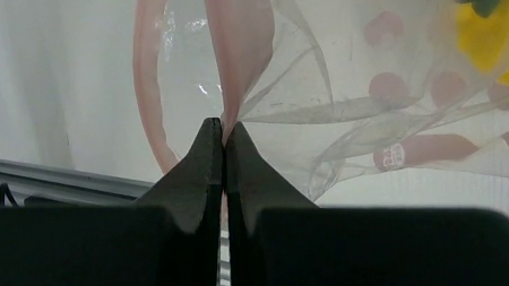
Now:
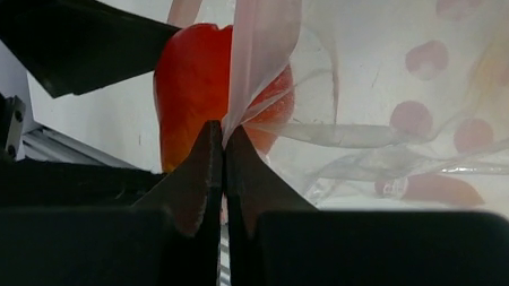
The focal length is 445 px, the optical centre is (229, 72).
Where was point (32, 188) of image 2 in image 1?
moved
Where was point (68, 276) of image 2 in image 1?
on the gripper
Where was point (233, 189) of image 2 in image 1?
on the gripper
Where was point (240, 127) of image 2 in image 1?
on the gripper
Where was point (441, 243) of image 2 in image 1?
on the gripper
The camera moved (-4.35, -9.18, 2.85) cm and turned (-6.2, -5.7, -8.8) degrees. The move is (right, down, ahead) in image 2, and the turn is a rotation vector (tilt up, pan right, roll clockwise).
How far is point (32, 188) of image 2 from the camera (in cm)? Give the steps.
In image 1: it moved, so can't triangulate
Depth ≈ 11.6 cm
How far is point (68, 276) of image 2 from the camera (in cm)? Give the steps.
In image 1: it moves with the camera, so can't triangulate
Depth ≈ 3.0 cm
